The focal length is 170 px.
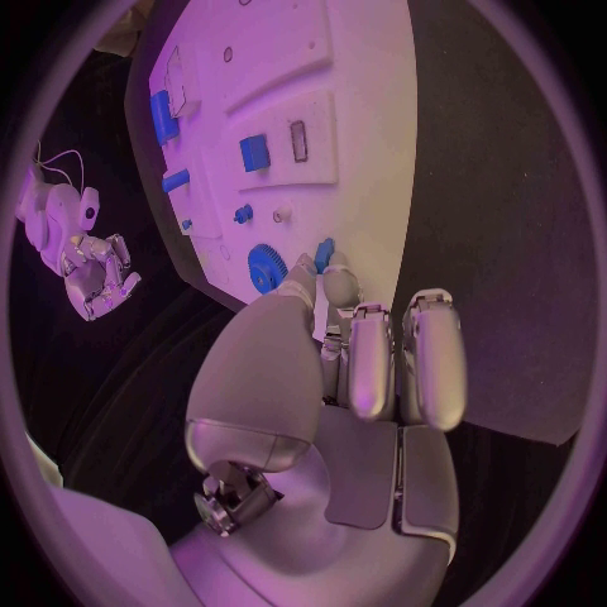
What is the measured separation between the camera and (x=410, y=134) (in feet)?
0.23

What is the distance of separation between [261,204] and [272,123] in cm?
6.9

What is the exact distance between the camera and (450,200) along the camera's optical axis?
0.262 feet

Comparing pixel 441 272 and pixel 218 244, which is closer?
pixel 441 272

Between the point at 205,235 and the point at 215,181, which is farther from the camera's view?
the point at 205,235

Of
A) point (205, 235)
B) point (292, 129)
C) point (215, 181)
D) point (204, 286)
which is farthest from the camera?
point (204, 286)

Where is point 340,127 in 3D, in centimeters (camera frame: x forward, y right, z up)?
(8.9, 2.3, 9.3)

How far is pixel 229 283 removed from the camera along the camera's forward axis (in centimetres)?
30.5

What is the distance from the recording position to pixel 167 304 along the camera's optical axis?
0.80 m

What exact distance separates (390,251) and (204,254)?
1.055ft

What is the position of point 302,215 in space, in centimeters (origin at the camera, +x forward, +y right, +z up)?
(14.5, -0.3, 6.2)

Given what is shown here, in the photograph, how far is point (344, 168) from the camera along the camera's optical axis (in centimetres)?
10.5

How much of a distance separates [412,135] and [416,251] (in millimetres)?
64

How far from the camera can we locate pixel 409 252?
4.48 inches

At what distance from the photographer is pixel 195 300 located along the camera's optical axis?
0.86 meters

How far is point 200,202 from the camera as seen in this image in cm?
19.5

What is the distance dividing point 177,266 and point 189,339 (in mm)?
347

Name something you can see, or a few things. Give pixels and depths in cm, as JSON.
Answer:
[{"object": "gear", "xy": [266, 269], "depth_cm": 18.9}]
